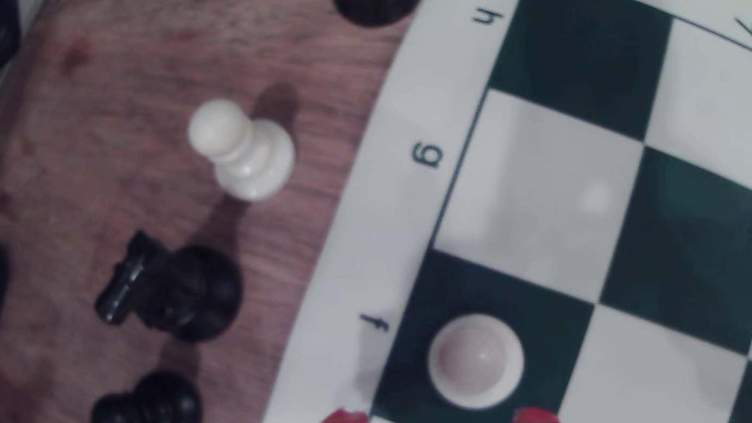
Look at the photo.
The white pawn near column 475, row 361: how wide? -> 1.9 cm wide.
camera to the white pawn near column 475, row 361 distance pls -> 12.7 cm.
